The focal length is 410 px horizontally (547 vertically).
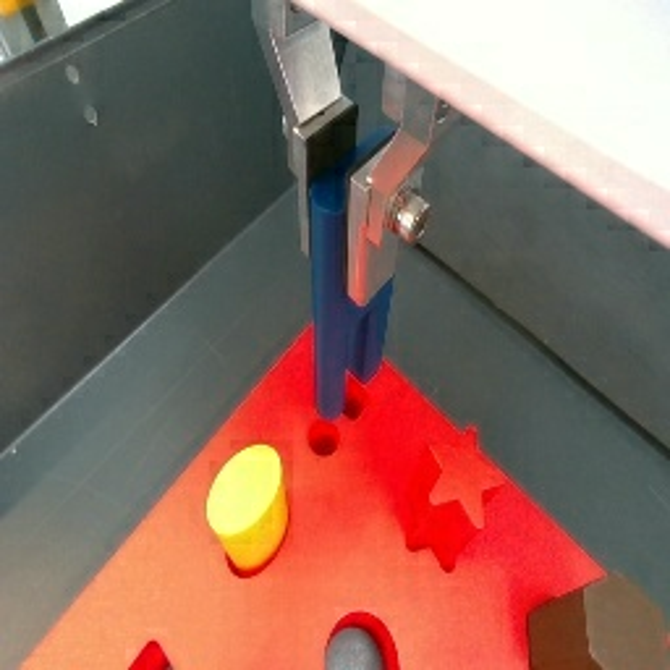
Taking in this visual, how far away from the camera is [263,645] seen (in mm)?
190

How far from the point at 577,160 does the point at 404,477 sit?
0.592ft

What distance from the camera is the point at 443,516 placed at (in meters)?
0.182

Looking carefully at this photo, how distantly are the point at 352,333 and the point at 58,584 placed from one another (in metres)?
0.218

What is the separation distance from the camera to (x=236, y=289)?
34.3cm

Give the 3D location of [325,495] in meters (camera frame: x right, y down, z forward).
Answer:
(-0.001, 0.065, 0.221)

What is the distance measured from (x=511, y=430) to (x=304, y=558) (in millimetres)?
172

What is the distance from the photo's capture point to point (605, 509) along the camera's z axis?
0.888 feet

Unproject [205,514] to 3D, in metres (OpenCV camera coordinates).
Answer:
(-0.065, 0.071, 0.215)

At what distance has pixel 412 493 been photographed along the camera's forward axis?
209mm

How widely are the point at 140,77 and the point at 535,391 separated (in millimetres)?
328

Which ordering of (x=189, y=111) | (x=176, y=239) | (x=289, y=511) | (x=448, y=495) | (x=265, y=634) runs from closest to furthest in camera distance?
1. (x=448, y=495)
2. (x=265, y=634)
3. (x=289, y=511)
4. (x=189, y=111)
5. (x=176, y=239)

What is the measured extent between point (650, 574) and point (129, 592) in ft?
1.000

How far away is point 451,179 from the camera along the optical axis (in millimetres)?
345

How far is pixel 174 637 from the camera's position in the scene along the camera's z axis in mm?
190

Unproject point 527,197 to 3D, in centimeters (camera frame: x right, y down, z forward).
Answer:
(15.6, -8.0, 31.7)

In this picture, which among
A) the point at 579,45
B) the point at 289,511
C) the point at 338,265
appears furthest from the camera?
the point at 289,511

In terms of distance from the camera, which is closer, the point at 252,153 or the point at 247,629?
the point at 247,629

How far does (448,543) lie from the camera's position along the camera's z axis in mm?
190

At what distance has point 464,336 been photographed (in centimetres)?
32.8

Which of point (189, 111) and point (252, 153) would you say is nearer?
point (189, 111)

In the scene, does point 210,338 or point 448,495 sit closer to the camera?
point 448,495

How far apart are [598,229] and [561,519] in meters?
0.158
